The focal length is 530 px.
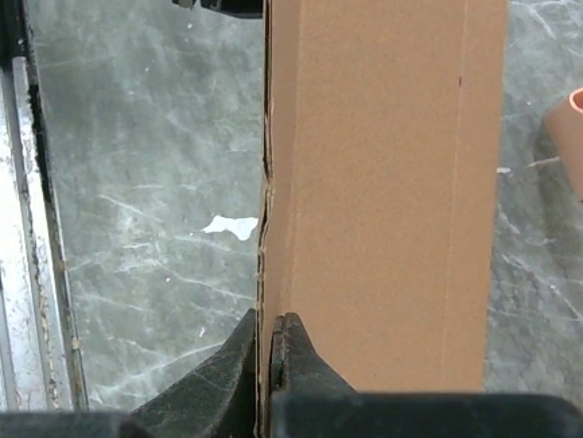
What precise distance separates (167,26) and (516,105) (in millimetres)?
255

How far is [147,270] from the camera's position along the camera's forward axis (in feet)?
1.220

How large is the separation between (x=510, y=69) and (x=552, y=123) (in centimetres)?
4.9

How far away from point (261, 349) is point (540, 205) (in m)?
0.302

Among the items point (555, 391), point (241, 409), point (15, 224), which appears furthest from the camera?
point (15, 224)

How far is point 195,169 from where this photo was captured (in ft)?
1.245

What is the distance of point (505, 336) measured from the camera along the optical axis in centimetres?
34.7

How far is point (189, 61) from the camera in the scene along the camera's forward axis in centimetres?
39.2

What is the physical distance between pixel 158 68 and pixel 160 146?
5.8 cm

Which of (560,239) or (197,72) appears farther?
(197,72)

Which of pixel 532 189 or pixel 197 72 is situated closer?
pixel 532 189

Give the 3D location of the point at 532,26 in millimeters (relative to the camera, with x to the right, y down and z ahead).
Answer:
(168, -134, 376)

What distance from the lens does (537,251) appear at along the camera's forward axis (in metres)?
0.353

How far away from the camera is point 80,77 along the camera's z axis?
1.301 ft

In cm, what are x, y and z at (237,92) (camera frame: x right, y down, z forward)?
(-3.8, -9.0, 38.5)

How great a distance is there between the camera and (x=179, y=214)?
376 millimetres

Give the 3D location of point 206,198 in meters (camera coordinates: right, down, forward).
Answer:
(-0.060, -0.014, 0.376)

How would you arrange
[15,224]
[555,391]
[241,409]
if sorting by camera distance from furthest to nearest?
[15,224] > [555,391] > [241,409]

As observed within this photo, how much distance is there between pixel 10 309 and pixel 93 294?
62 millimetres

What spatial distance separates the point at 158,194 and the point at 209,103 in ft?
0.246

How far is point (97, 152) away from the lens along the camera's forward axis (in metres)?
0.387

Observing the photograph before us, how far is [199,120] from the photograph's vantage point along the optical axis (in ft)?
1.262

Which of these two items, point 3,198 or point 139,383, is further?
point 3,198
